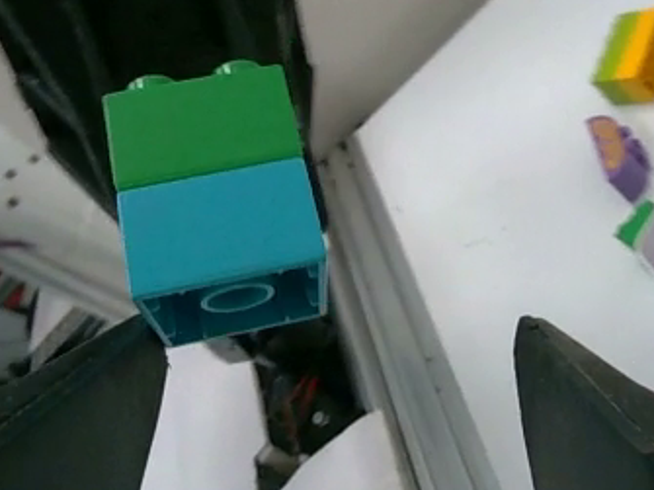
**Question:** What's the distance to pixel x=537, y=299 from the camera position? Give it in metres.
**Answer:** 0.545 m

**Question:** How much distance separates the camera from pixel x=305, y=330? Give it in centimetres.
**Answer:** 67.4 cm

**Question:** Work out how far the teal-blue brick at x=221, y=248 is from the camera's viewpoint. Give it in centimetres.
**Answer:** 12.3 cm

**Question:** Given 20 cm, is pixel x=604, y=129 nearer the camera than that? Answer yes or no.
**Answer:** no

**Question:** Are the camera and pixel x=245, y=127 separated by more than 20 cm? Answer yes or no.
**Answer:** no

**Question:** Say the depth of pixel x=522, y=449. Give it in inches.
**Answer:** 19.5 in

